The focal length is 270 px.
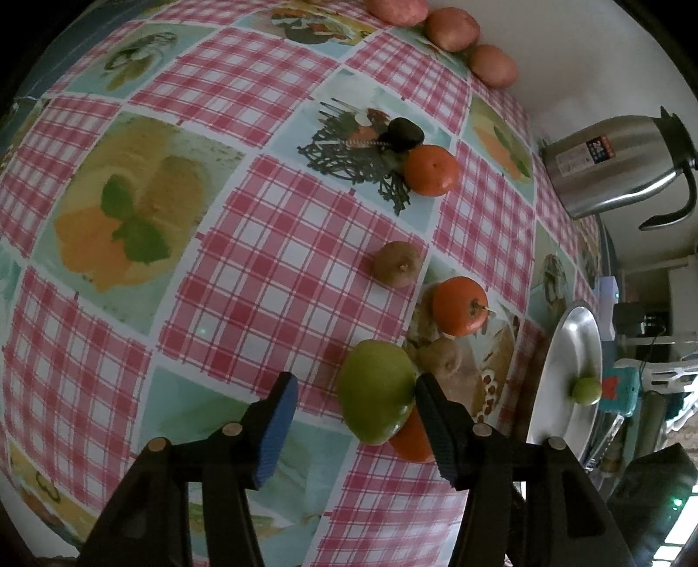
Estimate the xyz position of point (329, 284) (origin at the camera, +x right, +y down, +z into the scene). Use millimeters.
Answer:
(-13, -12, 143)

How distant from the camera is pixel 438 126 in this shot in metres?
0.188

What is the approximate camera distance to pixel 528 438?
0.521 feet

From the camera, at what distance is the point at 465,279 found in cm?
15.0

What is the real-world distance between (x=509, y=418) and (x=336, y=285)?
19.5 centimetres

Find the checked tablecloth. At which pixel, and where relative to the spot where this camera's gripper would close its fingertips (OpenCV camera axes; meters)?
(271, 262), offset (-0.042, -0.058, 0.001)

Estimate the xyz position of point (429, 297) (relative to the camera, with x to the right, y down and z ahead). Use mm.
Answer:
(49, -6, 168)

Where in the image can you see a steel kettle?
(620, 166)

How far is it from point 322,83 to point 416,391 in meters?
0.216

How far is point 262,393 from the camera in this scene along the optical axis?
125mm

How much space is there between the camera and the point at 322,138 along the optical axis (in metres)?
0.147

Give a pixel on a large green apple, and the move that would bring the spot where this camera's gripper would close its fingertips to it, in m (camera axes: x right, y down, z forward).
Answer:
(378, 391), offset (0.011, 0.003, -0.016)

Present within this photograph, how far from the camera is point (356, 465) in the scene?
0.141m

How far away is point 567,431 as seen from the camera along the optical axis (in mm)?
249

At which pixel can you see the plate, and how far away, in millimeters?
[567, 349], 247 millimeters

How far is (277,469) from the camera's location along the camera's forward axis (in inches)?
4.82

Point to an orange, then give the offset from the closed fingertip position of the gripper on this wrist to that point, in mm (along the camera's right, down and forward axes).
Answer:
(410, 441), offset (30, 35, -5)

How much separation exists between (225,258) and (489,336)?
0.618 ft

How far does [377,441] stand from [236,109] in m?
0.212

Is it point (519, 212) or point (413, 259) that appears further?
point (519, 212)

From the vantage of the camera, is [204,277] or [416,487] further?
[416,487]

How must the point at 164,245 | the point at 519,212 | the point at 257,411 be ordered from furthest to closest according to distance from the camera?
the point at 519,212 > the point at 164,245 > the point at 257,411
